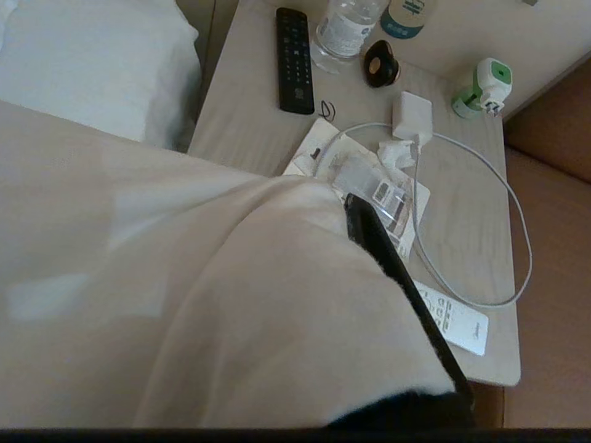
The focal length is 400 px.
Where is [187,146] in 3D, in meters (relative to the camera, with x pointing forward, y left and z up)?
(0.475, 0.128, 0.090)

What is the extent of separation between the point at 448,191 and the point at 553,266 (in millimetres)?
245

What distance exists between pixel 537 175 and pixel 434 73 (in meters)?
0.271

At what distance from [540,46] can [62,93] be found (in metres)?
0.629

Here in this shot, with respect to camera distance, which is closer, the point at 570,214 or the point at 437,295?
the point at 437,295

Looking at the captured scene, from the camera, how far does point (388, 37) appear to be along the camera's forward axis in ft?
1.990

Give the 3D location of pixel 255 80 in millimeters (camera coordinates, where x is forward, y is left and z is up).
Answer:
(530, 53, 188)

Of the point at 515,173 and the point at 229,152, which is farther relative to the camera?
the point at 515,173

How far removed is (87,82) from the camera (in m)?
0.366

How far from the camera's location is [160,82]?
1.400ft

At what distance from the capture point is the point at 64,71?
0.358 metres

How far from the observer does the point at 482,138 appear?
631mm

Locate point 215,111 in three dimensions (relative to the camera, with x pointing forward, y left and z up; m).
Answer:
(0.487, 0.097, 0.135)

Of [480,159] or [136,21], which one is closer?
[136,21]

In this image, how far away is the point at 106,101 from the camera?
37.1 centimetres

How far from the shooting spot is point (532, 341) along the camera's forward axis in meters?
0.556

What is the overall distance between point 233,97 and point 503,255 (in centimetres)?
42.7

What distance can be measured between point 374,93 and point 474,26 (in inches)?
6.80

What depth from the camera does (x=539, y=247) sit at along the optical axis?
63.3 centimetres

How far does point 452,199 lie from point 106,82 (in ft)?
1.471

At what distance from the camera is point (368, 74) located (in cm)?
59.1
